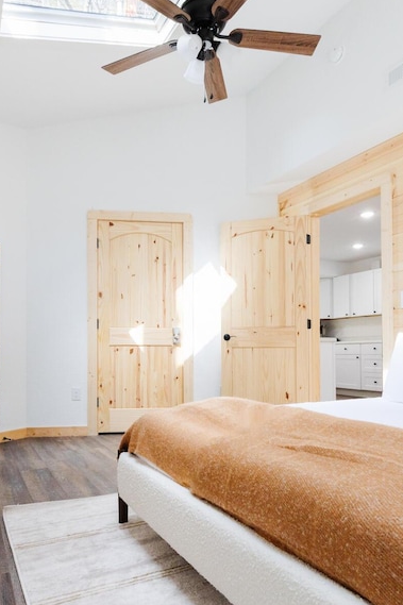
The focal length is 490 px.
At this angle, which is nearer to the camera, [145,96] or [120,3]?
[120,3]

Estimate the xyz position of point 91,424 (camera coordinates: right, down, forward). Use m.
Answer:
(-1.07, 1.21, 4.67)

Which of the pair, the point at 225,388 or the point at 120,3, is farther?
the point at 225,388

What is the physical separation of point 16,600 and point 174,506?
0.63 metres

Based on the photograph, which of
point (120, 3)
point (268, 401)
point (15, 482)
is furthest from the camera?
point (268, 401)

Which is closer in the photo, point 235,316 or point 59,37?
point 59,37

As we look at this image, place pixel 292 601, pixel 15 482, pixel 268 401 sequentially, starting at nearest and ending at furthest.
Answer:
pixel 292 601, pixel 15 482, pixel 268 401

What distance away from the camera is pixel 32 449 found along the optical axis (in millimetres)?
4047

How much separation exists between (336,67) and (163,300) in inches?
98.7

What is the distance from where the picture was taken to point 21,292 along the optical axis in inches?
187

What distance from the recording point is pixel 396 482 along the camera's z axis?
1.06 metres

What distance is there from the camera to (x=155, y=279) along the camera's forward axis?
4966 mm

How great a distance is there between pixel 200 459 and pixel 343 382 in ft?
22.9

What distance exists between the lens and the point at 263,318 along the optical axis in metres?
4.78

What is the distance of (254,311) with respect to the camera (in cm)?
481

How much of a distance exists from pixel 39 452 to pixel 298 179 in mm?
3364

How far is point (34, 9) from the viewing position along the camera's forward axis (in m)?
3.61

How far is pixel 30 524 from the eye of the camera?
2.28 meters

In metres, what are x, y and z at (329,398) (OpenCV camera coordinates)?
(1.58, 1.20, 5.86)

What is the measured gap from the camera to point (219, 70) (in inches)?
120

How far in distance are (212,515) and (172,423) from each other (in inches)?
22.6

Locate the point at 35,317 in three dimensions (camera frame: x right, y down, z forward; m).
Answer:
(-1.60, 0.16, 4.75)

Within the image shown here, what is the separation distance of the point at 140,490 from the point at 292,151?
3.36m
